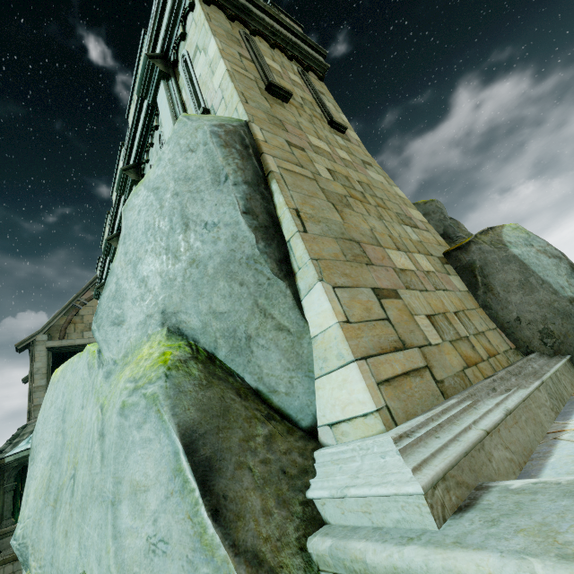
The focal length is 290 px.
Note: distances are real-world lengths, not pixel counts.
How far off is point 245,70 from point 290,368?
16.8 ft

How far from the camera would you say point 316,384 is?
2.34 m

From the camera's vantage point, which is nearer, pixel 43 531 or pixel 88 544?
pixel 88 544

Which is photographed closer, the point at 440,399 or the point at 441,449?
the point at 441,449

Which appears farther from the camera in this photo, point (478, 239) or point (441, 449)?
point (478, 239)

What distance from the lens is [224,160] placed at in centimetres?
310

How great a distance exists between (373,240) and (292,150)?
1.71 meters

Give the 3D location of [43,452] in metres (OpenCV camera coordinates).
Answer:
(-2.88, 1.96, 3.39)

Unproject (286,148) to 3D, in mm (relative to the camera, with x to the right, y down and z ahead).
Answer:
(-6, -1882, 3898)

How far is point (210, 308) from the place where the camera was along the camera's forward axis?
265 centimetres

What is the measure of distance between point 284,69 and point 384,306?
6158 mm

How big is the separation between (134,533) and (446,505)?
176 cm

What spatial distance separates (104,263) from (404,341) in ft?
44.6

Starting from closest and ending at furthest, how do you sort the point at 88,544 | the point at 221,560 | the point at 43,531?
the point at 221,560, the point at 88,544, the point at 43,531

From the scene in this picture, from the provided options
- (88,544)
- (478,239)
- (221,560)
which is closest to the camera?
(221,560)

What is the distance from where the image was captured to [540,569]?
0.87 meters

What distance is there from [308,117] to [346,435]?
18.0 ft

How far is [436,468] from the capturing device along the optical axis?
142cm

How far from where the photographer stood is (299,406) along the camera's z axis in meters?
2.34

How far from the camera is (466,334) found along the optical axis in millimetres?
3389

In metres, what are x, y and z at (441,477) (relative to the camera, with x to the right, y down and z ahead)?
(0.75, 0.92, 1.38)

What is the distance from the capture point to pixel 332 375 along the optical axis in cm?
221

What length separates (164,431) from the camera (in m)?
1.88
